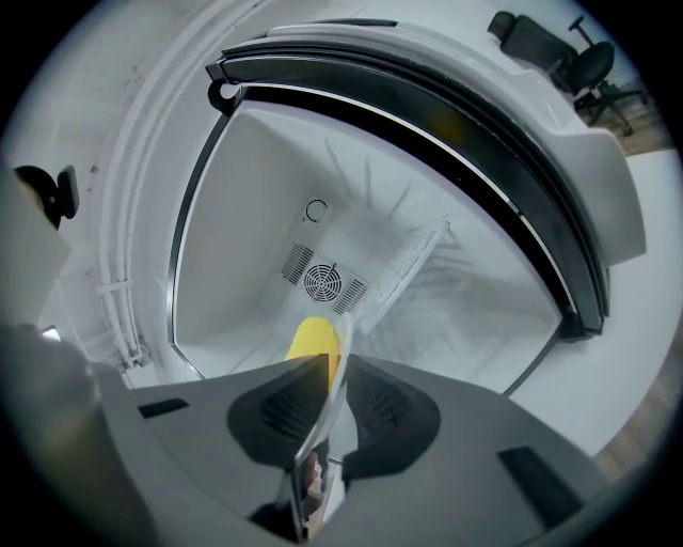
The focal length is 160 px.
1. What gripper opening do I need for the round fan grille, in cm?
Approx. 7.9 cm
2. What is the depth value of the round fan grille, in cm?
Approx. 33.6 cm
